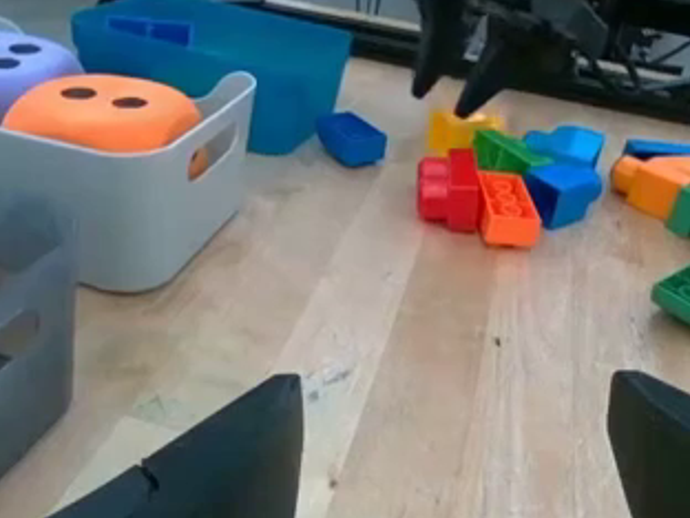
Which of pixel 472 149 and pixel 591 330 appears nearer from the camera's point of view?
pixel 591 330

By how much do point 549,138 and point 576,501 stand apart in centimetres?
33.1

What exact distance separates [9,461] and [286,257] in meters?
0.189

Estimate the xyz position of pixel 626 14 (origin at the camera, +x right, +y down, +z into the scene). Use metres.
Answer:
(0.414, -0.359, 1.032)

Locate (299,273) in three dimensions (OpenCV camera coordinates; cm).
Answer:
(-2.5, 0.8, 41.0)

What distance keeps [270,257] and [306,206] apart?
6.8 cm

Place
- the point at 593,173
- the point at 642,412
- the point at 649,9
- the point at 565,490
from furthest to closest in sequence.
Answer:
the point at 649,9 → the point at 593,173 → the point at 565,490 → the point at 642,412

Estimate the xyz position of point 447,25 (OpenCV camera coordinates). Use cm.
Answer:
(7.6, -17.1, 52.4)

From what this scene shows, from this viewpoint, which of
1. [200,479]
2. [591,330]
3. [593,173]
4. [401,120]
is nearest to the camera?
[200,479]

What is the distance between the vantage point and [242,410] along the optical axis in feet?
0.298

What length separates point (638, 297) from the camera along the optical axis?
0.419 metres

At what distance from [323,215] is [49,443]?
0.229 meters

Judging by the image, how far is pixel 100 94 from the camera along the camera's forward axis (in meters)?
0.369

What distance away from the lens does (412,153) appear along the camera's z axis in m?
0.566

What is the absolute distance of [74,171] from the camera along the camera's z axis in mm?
331

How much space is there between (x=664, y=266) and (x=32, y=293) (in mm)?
375

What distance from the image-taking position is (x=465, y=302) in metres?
0.401

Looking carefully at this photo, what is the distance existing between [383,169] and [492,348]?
208 mm

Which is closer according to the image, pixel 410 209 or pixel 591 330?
pixel 591 330

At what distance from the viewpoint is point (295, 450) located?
0.097 meters

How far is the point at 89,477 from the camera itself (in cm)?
27.9

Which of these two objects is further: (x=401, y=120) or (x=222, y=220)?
(x=401, y=120)

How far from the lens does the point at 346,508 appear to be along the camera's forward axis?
278 mm
